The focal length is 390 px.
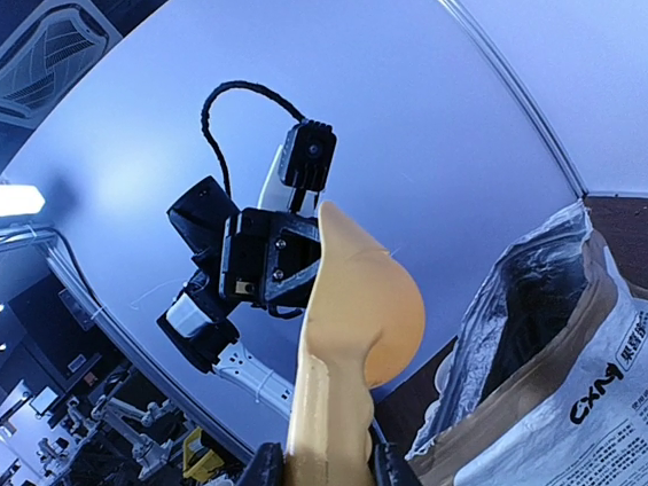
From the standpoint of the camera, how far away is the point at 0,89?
5.052 ft

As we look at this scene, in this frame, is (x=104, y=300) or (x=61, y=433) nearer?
(x=104, y=300)

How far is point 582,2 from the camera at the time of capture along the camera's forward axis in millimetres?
475

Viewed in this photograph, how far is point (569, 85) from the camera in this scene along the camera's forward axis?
2.113 ft

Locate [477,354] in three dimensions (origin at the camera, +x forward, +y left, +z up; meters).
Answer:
(0.231, -0.099, -0.072)

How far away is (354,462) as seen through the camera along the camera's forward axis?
8.3cm

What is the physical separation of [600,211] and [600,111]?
8.53 inches

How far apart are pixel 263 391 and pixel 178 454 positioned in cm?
88.8

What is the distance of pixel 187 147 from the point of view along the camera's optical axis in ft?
2.318

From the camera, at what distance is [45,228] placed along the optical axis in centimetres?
65.3

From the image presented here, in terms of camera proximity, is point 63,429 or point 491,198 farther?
point 63,429

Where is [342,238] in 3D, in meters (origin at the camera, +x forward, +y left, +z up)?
(0.158, -0.007, 0.002)

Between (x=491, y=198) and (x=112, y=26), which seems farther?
(x=112, y=26)

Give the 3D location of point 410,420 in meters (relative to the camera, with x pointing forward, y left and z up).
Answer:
(0.649, -0.157, -0.323)

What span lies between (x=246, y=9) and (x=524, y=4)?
1.823 ft

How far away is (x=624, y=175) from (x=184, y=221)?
2.769 feet

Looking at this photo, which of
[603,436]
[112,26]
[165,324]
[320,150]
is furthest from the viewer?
[112,26]

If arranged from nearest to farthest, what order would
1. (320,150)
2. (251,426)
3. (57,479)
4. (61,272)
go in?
(320,150) < (61,272) < (251,426) < (57,479)

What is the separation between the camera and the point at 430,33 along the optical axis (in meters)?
0.749

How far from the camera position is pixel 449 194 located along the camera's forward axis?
79.4 centimetres

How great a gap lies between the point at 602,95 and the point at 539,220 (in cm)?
34.3

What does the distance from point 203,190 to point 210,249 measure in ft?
0.176

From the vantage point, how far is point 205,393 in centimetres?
76.2
